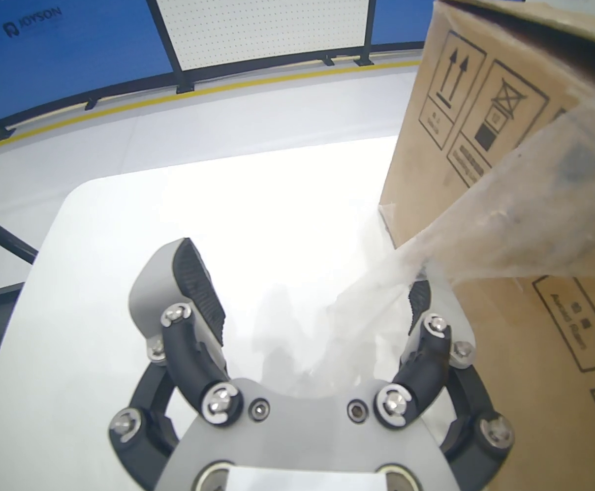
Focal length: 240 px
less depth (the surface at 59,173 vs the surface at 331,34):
The surface at 59,173.
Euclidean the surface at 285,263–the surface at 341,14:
2.24 metres.
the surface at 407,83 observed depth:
1.66 metres.
